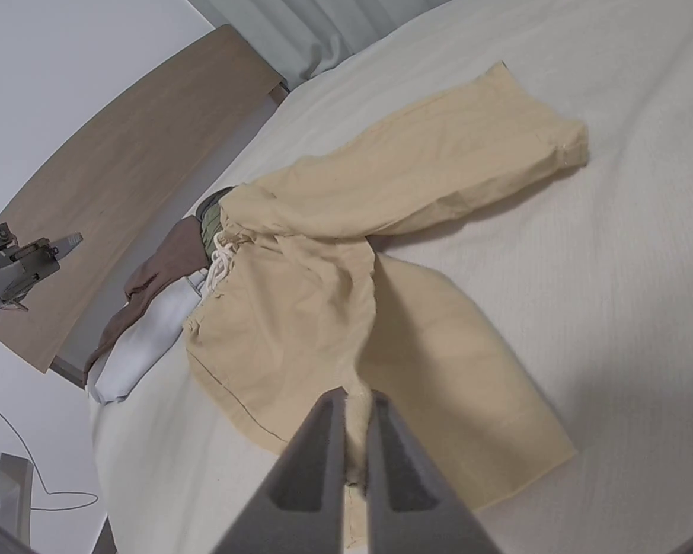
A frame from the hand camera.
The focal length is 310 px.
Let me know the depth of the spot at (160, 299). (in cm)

About 47.7 centimeters.

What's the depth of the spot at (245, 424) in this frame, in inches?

Estimated at 7.8 inches.

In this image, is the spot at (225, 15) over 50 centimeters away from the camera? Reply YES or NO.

YES.

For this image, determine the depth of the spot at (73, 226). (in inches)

Approximately 29.8 inches.

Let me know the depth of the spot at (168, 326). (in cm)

44.6 centimeters.

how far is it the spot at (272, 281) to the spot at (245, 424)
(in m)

Estimated: 0.154 meters.

